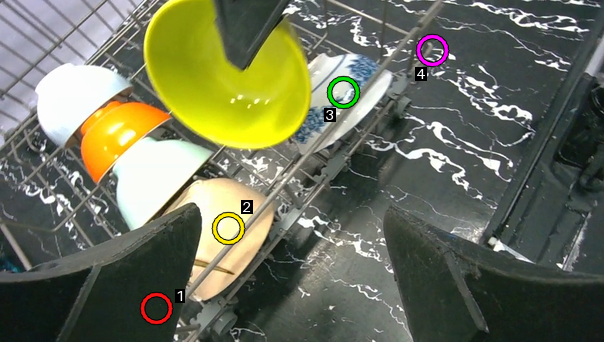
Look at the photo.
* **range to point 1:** 0.101 m
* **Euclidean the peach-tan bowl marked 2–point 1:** 0.144 m
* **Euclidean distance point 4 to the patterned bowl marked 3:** 0.265 m
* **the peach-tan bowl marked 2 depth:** 0.245 m
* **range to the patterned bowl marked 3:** 0.258 m
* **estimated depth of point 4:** 0.439 m
